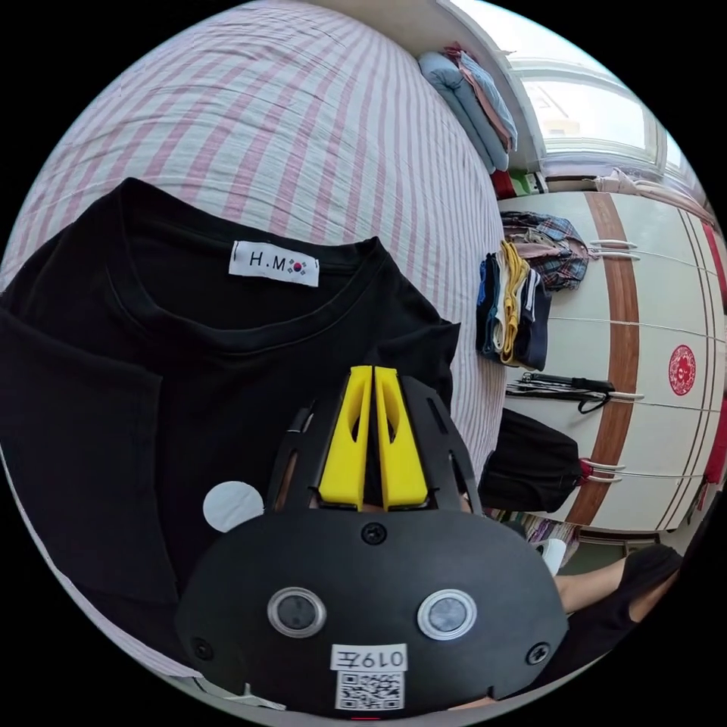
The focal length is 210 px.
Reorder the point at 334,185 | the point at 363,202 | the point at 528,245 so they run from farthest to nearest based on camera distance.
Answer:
the point at 528,245, the point at 363,202, the point at 334,185

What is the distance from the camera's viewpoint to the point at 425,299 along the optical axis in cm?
24.8

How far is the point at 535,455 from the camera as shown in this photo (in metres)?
0.910

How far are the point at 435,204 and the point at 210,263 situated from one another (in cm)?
32.4

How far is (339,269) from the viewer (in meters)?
0.157

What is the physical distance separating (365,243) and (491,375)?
1.665 feet

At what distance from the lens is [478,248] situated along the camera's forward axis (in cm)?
41.9

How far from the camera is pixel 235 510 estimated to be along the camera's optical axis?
0.111m

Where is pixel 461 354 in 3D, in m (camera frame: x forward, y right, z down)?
(0.364, 0.173, -0.022)

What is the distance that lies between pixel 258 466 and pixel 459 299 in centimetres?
37.2

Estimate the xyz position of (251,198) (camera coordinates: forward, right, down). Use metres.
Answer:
(0.100, -0.075, -0.110)

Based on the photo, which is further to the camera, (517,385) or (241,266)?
(517,385)

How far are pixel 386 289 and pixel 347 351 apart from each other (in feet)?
0.234

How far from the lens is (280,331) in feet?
0.424

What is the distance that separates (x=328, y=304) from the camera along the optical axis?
0.154 metres

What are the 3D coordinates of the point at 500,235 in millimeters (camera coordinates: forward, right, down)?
(572, 468, -460)

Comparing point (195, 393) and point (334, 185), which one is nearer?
point (195, 393)

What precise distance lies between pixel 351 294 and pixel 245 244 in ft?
0.293

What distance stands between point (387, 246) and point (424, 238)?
0.274 ft

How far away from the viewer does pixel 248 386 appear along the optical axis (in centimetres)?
11.9

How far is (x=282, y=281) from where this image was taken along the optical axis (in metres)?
0.125

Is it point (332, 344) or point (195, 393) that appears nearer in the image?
point (195, 393)

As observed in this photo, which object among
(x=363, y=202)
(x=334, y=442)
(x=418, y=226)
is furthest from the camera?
(x=418, y=226)
